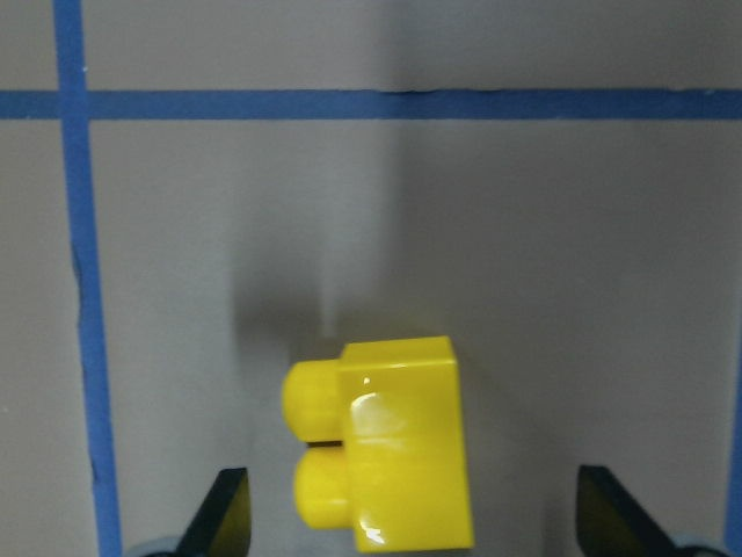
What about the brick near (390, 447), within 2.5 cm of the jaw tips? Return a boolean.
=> True
